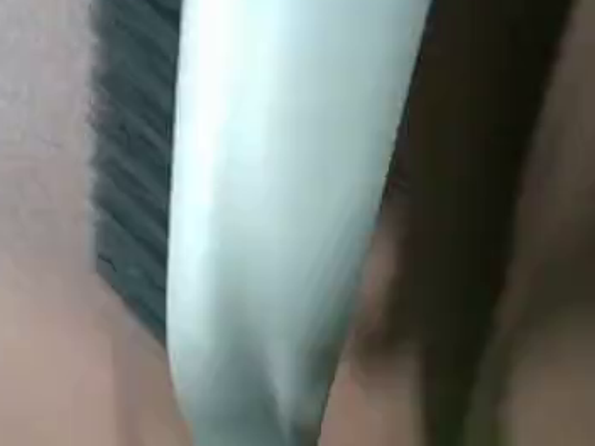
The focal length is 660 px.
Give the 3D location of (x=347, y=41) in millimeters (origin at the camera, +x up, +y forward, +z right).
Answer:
(23, 85, 6)

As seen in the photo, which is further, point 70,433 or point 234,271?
point 70,433

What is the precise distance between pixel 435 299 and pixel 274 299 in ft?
0.279

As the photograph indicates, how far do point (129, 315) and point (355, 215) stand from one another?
0.379ft

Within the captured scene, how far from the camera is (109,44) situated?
15.6 cm

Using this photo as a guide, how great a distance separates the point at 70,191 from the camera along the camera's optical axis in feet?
0.579

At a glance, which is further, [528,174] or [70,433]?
[70,433]

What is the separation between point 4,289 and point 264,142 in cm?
13.8

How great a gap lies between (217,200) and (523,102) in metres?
0.084

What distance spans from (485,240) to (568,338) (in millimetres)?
39

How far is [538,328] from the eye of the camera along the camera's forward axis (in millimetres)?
175

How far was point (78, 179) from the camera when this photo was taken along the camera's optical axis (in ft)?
0.572

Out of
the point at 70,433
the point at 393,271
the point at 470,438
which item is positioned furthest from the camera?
the point at 70,433

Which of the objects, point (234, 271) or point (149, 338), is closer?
point (234, 271)

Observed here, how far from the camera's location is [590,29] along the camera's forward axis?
13.9cm

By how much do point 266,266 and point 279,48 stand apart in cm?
3.2

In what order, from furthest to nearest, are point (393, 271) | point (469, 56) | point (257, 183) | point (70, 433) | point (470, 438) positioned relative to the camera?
point (70, 433), point (470, 438), point (393, 271), point (469, 56), point (257, 183)

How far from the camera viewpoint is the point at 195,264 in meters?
0.102

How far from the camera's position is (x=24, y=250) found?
18.8cm

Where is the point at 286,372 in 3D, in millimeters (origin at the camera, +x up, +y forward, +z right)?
(-25, 109, -2)

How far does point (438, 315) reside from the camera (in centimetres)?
17.7

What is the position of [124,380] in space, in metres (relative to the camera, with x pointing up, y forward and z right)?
(-0.051, 0.207, -0.055)

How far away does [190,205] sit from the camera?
100 mm
